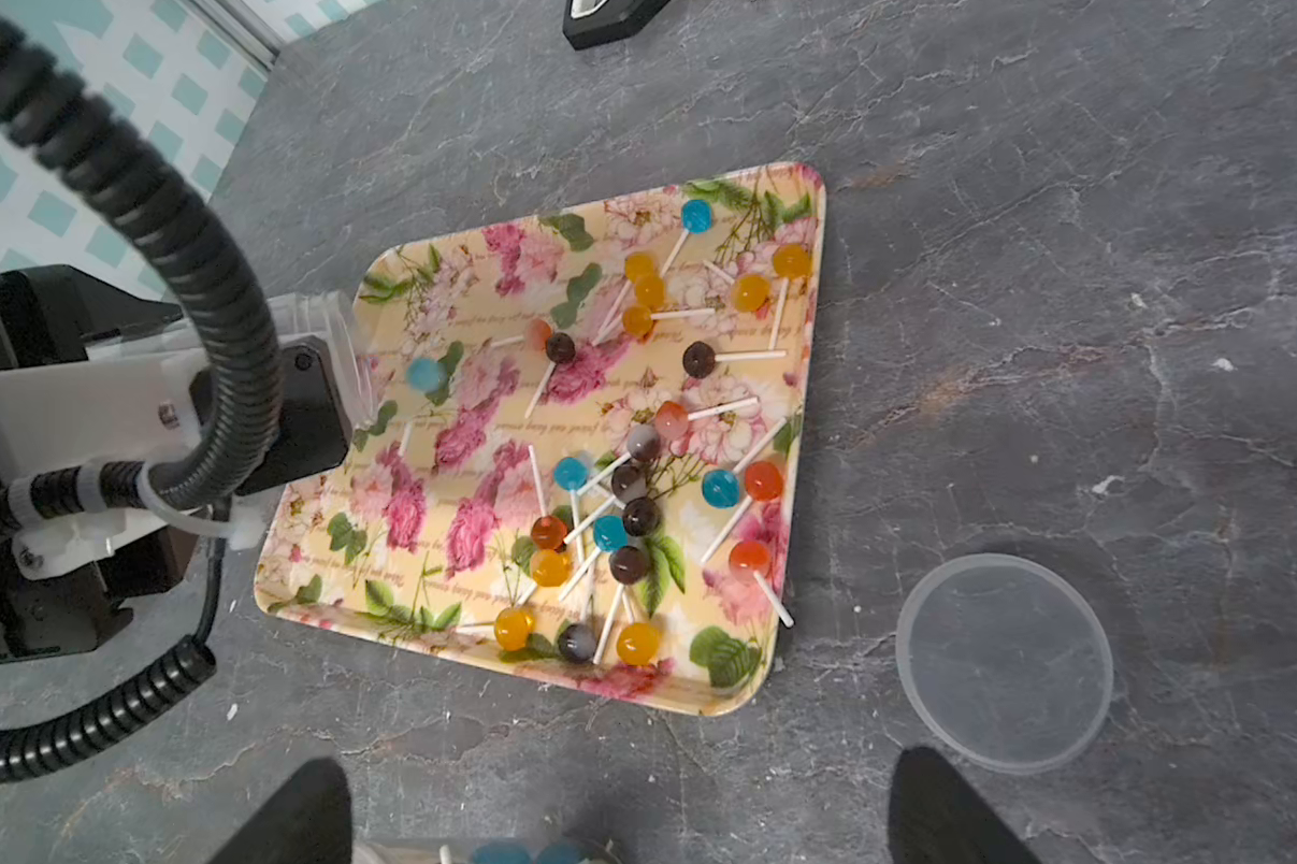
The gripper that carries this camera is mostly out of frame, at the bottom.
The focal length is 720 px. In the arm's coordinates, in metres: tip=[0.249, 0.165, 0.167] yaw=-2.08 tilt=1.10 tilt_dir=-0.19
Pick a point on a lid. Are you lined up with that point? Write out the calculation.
Lid: pixel (1004, 641)
Where the gripper would land if it went straight down: (896, 851)
Error right in the image ≈ 0.042 m
Error up in the image ≈ 0.051 m
Image right, in the arm's axes = (cos(yaw), sin(yaw)) = (cos(-2.08), sin(-2.08)) = (-0.487, -0.873)
Image up, in the arm's axes = (-sin(yaw), cos(yaw)) = (0.873, -0.487)
Move = error right × image right + error up × image up = 0.042 × (-0.487, -0.873) + 0.051 × (0.873, -0.487) = (0.024, -0.062) m
New position = tip + move = (0.249, 0.165) + (0.024, -0.062) = (0.273, 0.103) m
Length of the move = √(0.024² + (-0.062)²) = 0.066 m
Lined up (within 0.02 m)? 0.066 ≥ 0.02, so no
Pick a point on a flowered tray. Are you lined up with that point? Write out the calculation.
Flowered tray: pixel (394, 555)
Where the gripper would land if it went straight down: (896, 851)
Error right in the image ≈ -0.220 m
Error up in the image ≈ 0.121 m
Image right, in the arm's axes = (cos(yaw), sin(yaw)) = (cos(-2.08), sin(-2.08)) = (-0.487, -0.873)
Image up, in the arm's axes = (-sin(yaw), cos(yaw)) = (0.873, -0.487)
Move = error right × image right + error up × image up = -0.220 × (-0.487, -0.873) + 0.121 × (0.873, -0.487) = (0.213, 0.133) m
New position = tip + move = (0.249, 0.165) + (0.213, 0.133) = (0.462, 0.298) m
Length of the move = √(0.213² + 0.133²) = 0.251 m
Lined up (within 0.02 m)? 0.251 ≥ 0.02, so no
